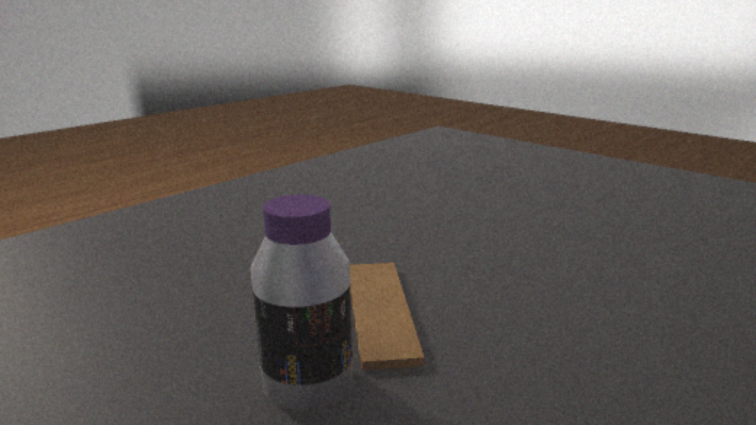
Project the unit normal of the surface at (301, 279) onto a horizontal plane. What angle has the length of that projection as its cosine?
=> 28°
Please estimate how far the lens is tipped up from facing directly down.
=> 70°
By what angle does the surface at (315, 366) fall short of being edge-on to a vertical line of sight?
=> 0°
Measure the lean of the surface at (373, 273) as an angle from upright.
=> 90°
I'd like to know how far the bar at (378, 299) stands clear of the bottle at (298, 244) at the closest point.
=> 0.6 cm
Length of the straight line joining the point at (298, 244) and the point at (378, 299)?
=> 12.6 cm
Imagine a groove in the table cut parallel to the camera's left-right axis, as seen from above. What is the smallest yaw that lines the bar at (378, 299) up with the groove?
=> 84°
